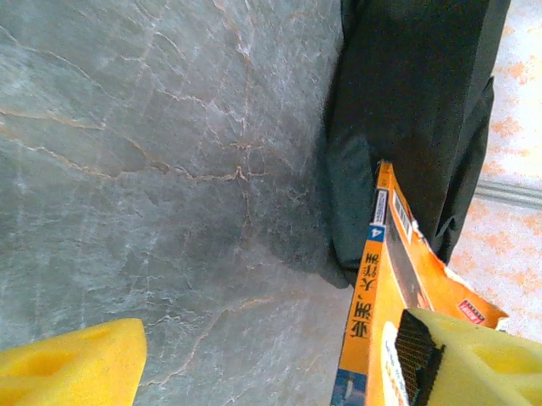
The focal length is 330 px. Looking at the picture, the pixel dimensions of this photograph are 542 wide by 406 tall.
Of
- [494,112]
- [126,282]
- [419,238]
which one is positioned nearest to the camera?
[126,282]

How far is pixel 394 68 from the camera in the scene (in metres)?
0.25

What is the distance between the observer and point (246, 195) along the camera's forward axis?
213mm

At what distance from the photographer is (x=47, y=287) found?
0.389ft

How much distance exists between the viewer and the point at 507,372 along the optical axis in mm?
66

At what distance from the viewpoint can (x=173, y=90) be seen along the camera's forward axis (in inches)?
5.71

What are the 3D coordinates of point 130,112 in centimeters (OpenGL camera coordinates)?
(-5.3, 3.6, -13.0)

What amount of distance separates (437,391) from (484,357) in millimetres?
13

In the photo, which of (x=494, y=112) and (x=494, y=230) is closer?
(x=494, y=112)

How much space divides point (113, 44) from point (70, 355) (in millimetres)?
102

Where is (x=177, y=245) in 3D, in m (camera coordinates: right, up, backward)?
(-0.046, -0.021, -0.170)

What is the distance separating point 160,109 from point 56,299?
0.09m

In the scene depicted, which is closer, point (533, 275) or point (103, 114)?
point (103, 114)

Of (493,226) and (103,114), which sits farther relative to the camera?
(493,226)

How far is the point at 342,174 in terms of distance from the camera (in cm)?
28.0

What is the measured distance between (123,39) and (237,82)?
0.230ft

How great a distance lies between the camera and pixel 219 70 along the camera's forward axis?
6.55 inches

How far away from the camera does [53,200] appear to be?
11.3 cm

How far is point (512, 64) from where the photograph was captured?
1.793ft

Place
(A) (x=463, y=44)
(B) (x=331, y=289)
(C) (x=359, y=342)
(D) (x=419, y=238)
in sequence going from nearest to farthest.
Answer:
(C) (x=359, y=342), (A) (x=463, y=44), (D) (x=419, y=238), (B) (x=331, y=289)

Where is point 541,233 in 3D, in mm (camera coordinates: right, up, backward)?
(618, -68, -742)

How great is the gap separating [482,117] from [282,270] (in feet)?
1.00

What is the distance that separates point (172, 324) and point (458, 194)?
32.5cm
